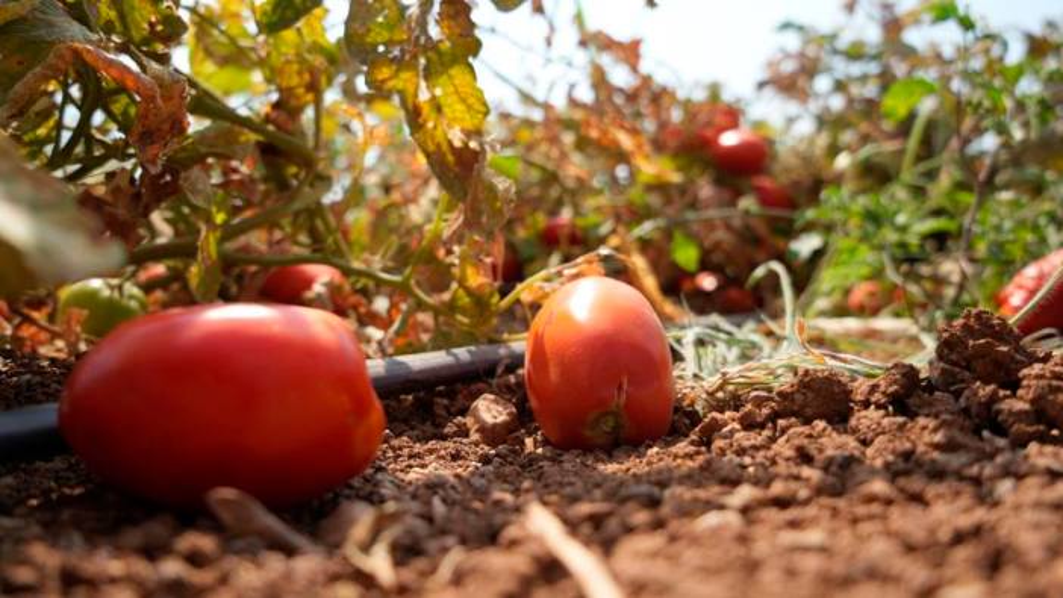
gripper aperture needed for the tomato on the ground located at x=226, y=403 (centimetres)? Approximately 4.5 centimeters.
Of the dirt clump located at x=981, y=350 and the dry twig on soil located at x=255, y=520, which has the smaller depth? The dry twig on soil.
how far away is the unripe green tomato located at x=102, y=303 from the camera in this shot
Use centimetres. Approximately 57.5 centimeters.
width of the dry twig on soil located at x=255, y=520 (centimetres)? Approximately 0.8 centimeters.
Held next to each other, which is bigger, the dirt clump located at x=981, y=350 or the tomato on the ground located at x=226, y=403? The tomato on the ground.
